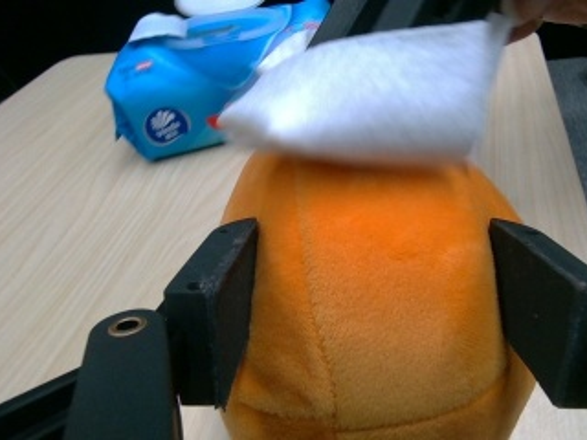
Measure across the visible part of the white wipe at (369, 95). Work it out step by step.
Real span: about 2.8 cm
Endpoints: (359, 35), (380, 161)
Span in the image = sqrt((380 - 359)^2 + (161 - 35)^2) = 128 px
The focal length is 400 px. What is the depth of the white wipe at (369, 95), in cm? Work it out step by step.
Depth = focal length * real span / span in the image = 400 * 2.8 / 128 = 8.8 cm
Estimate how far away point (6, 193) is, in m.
0.337
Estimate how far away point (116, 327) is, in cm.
6.1
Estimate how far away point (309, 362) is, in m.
0.072
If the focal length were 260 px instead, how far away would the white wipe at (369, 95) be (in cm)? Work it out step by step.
Depth = focal length * real span / span in the image = 260 * 2.8 / 128 = 5.7 cm
